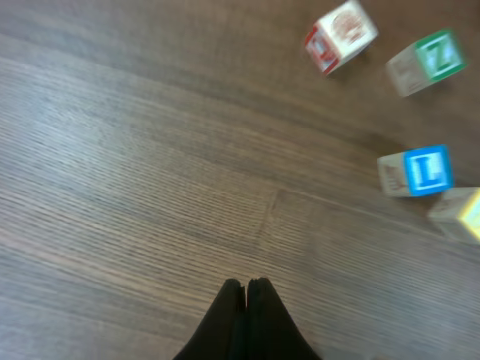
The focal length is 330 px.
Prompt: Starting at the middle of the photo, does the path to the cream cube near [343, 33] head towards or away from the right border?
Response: Towards.

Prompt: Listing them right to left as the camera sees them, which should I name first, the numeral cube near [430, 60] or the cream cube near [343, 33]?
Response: The numeral cube.

